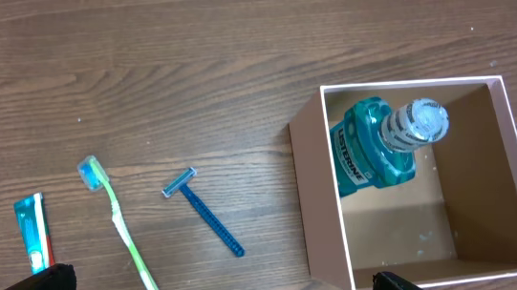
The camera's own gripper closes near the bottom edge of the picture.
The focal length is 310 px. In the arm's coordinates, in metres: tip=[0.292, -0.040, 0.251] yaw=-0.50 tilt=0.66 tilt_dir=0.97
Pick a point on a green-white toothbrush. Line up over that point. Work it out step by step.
Green-white toothbrush: pixel (92, 172)
Going straight down, the gripper lands at: (201, 247)
Offset right in the image: about -0.126 m
Offset up in the image: about 0.082 m
Image right, in the arm's axes = (cos(yaw), sin(yaw)) = (cos(-0.50), sin(-0.50)) = (0.878, -0.479)
Image up, in the arm's axes = (-sin(yaw), cos(yaw)) = (0.479, 0.878)
Move = offset right * image right + offset up * image up = -0.126 * (0.878, -0.479) + 0.082 * (0.479, 0.878) = (-0.071, 0.132) m
New position = tip + move = (0.292, -0.040) + (-0.071, 0.132) = (0.221, 0.092) m
Length of the move = sqrt((-0.071)^2 + 0.132^2) = 0.150 m
Lined up already (within 0.02 m)? 0.150 >= 0.02, so no
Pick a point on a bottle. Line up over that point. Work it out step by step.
Bottle: pixel (378, 134)
Going straight down, the gripper lands at: (201, 247)
Offset right in the image: about 0.133 m
Offset up in the image: about 0.093 m
Image right, in the arm's axes = (cos(yaw), sin(yaw)) = (cos(-0.50), sin(-0.50)) = (0.878, -0.479)
Image up, in the arm's axes = (-sin(yaw), cos(yaw)) = (0.479, 0.878)
Move = offset right * image right + offset up * image up = 0.133 * (0.878, -0.479) + 0.093 * (0.479, 0.878) = (0.161, 0.018) m
New position = tip + move = (0.292, -0.040) + (0.161, 0.018) = (0.453, -0.022) m
Length of the move = sqrt(0.161^2 + 0.018^2) = 0.162 m
Lined up already (within 0.02 m)? 0.162 >= 0.02, so no
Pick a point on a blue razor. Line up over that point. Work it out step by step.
Blue razor: pixel (179, 184)
Going straight down, the gripper lands at: (201, 247)
Offset right in the image: about -0.028 m
Offset up in the image: about 0.069 m
Image right, in the arm's axes = (cos(yaw), sin(yaw)) = (cos(-0.50), sin(-0.50)) = (0.878, -0.479)
Image up, in the arm's axes = (-sin(yaw), cos(yaw)) = (0.479, 0.878)
Move = offset right * image right + offset up * image up = -0.028 * (0.878, -0.479) + 0.069 * (0.479, 0.878) = (0.008, 0.074) m
New position = tip + move = (0.292, -0.040) + (0.008, 0.074) = (0.300, 0.034) m
Length of the move = sqrt(0.008^2 + 0.074^2) = 0.074 m
Lined up already (within 0.02 m)? 0.074 >= 0.02, so no
